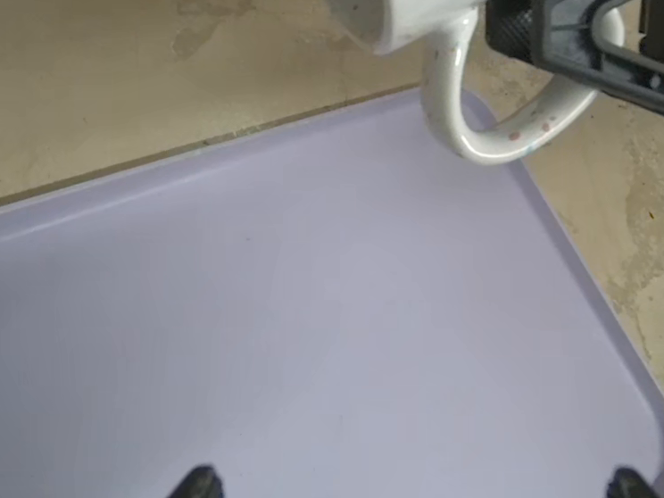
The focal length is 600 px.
Find the distance between the point at (535, 324) and the camera.
1. 35.6 centimeters 2. 65.4 centimeters
-> 1. 35.6 centimeters
Which is nearest the camera out of the point at (173, 243) and the point at (87, 496)?
1. the point at (173, 243) 2. the point at (87, 496)
-> 2. the point at (87, 496)
camera to the point at (42, 309) longer than camera to the point at (392, 387)?
1. Yes 2. No
-> 2. No
Depth reading at the point at (605, 432)?
1. 188.0 centimeters 2. 61.0 centimeters 3. 107.1 centimeters 4. 34.7 centimeters
-> 4. 34.7 centimeters
Depth to the point at (280, 413), please.
1. 28.3 centimeters 2. 54.7 centimeters 3. 14.6 centimeters 4. 7.6 centimeters
-> 1. 28.3 centimeters
Find the distance between the point at (605, 432) and the point at (280, 413).
1. 19.5 centimeters 2. 40.8 centimeters 3. 85.3 centimeters 4. 9.3 centimeters
-> 1. 19.5 centimeters
